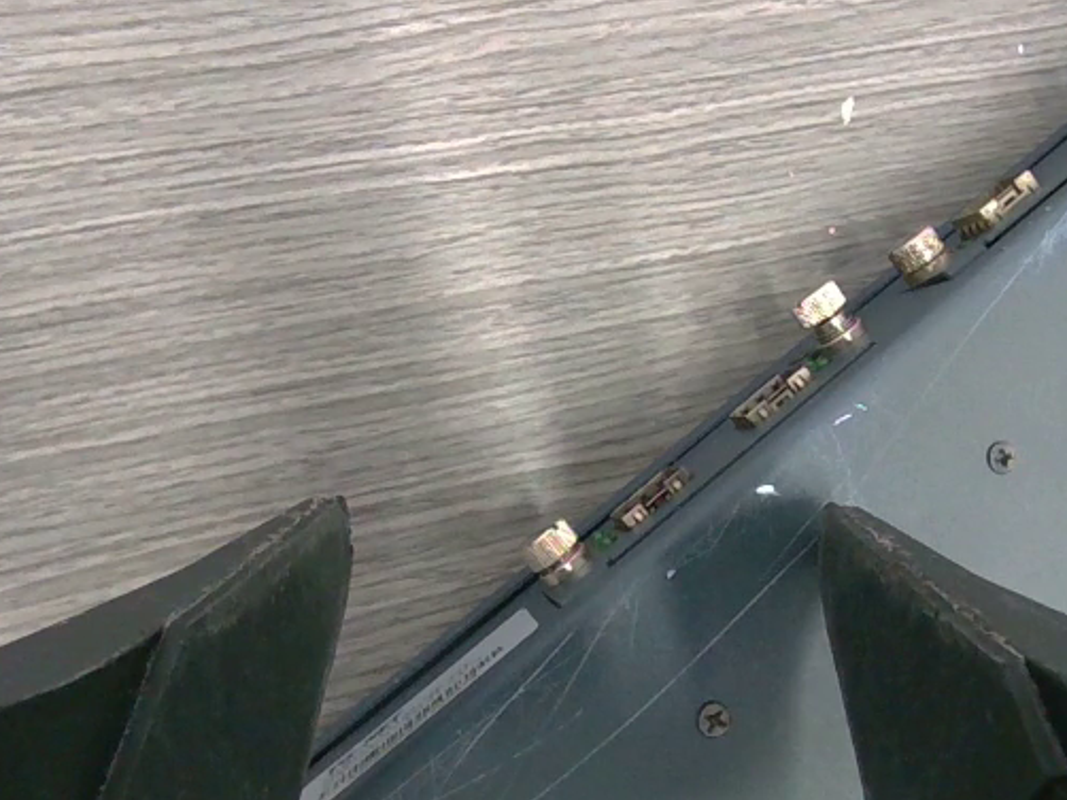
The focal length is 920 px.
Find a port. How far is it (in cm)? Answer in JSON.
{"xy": [768, 398], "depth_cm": 17.0}
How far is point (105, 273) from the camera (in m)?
0.173
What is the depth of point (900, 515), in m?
0.160
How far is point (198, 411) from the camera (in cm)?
17.5
